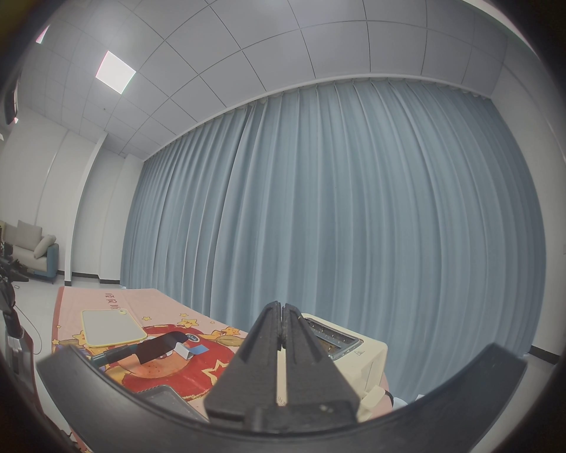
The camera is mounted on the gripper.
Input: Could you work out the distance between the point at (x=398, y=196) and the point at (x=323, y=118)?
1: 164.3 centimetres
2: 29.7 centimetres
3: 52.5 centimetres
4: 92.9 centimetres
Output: 4
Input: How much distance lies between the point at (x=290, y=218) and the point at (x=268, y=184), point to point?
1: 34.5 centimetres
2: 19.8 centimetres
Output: 1
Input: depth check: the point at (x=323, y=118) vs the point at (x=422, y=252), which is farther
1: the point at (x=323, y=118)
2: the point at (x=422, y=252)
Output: 1
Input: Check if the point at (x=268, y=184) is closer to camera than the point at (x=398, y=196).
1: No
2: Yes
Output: 1
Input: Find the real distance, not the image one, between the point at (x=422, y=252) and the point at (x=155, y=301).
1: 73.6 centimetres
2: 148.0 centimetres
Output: 2
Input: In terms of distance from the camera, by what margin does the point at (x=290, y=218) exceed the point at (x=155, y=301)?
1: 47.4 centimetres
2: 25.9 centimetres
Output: 1
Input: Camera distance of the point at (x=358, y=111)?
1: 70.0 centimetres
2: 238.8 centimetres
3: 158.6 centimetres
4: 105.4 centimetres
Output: 4
